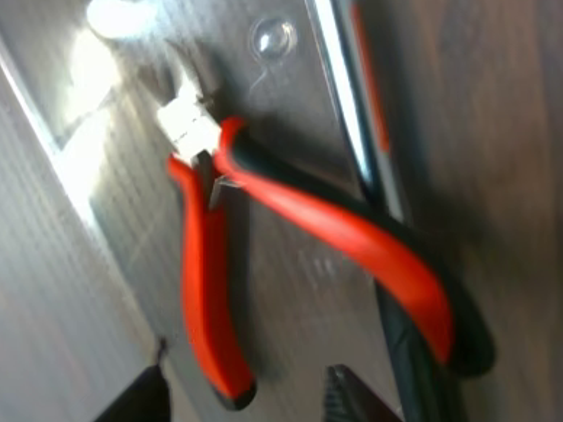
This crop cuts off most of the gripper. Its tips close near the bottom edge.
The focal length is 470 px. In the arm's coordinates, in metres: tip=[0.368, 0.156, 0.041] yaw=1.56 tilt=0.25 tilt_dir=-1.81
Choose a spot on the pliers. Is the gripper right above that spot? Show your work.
Pliers: pixel (218, 152)
Going straight down, the gripper lands at: (289, 283)
Gap right in the image ≈ -0.016 m
Gap up in the image ≈ 0.043 m
Image right, in the arm's axes = (cos(yaw), sin(yaw)) = (cos(1.56), sin(1.56)) = (0.011, 1.000)
Image up, in the arm's axes = (-sin(yaw), cos(yaw)) = (-1.000, 0.011)
Move = gap right × image right + gap up × image up = -0.016 × (0.011, 1.000) + 0.043 × (-1.000, 0.011) = (-0.043, -0.016) m
Goal = tip + move = (0.368, 0.156) + (-0.043, -0.016) = (0.325, 0.140) m
Distance to move = √((-0.043)² + (-0.016)²) = 0.046 m
Lined up (within 0.02 m)? 0.046 ≥ 0.02, so no
